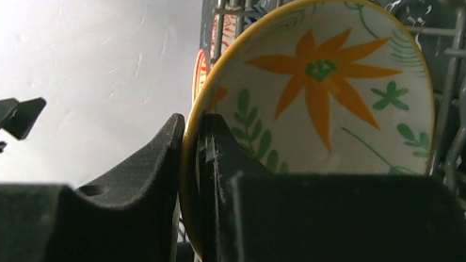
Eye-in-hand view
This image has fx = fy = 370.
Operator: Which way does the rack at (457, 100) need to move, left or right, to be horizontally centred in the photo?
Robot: left
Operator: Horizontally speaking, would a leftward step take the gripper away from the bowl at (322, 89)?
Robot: yes
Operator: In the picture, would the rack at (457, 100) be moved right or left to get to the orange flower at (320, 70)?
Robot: left
